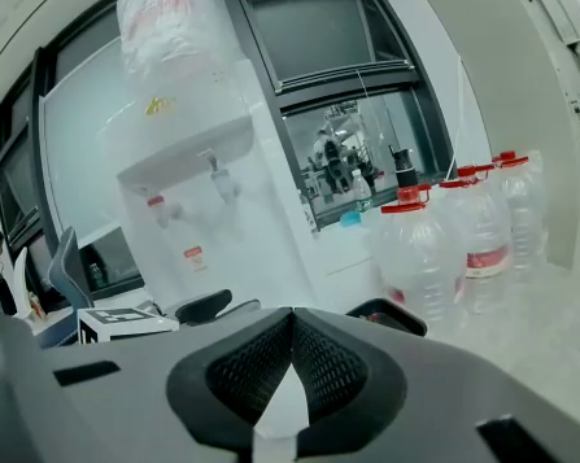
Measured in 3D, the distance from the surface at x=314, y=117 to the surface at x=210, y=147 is 1.022 m.
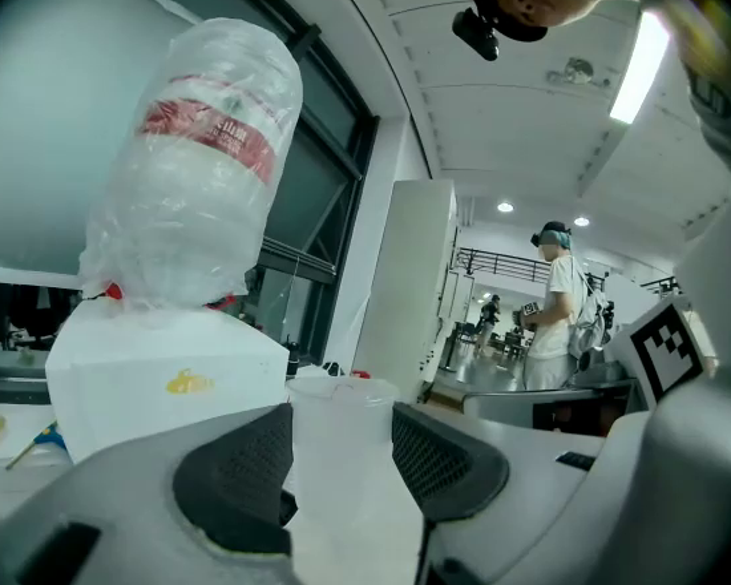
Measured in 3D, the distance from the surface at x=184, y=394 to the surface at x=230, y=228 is 0.208 m.
